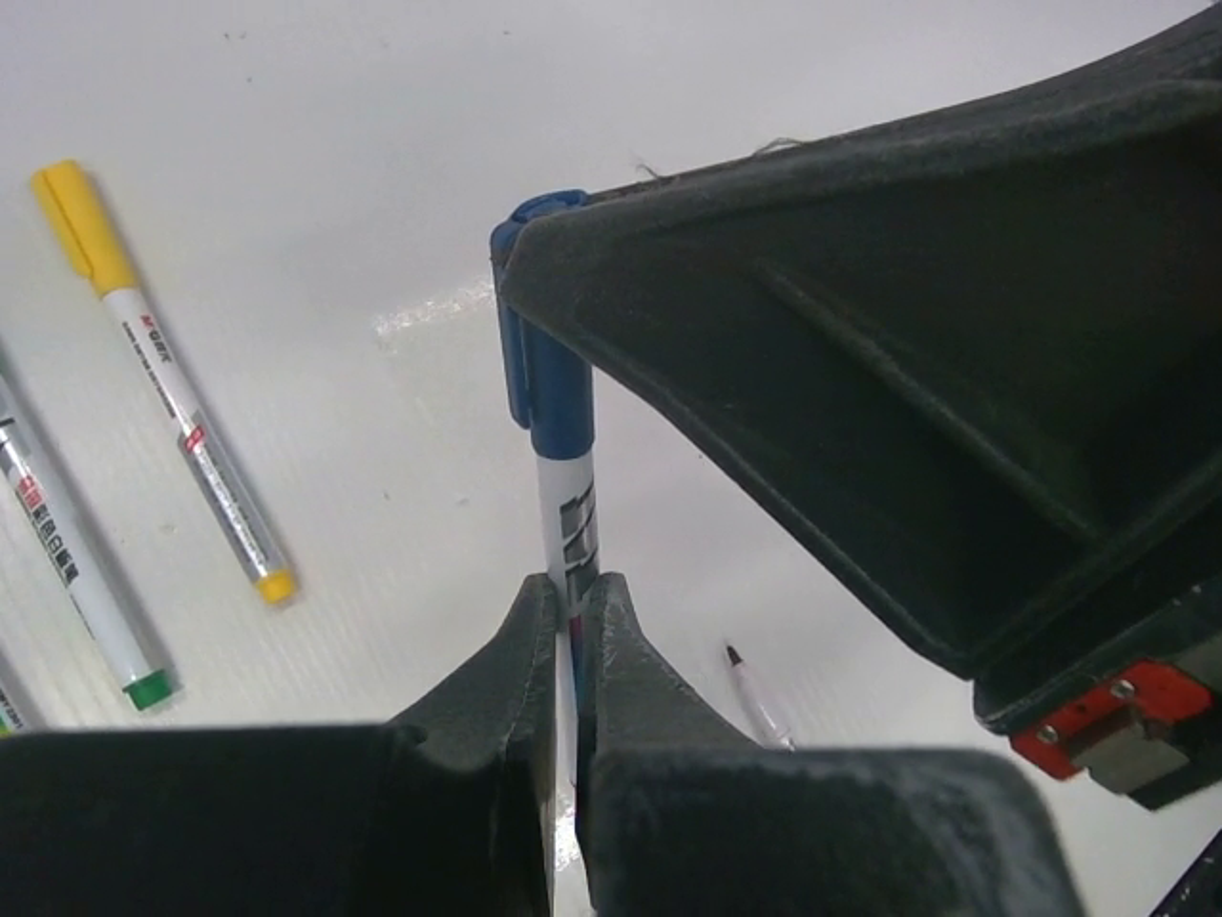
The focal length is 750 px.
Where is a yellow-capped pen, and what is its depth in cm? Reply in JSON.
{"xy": [65, 191], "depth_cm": 20.7}
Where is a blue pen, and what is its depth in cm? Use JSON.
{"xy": [548, 381], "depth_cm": 12.3}
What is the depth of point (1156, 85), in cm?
6.2
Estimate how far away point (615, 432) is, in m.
0.265
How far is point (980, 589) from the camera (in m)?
0.087
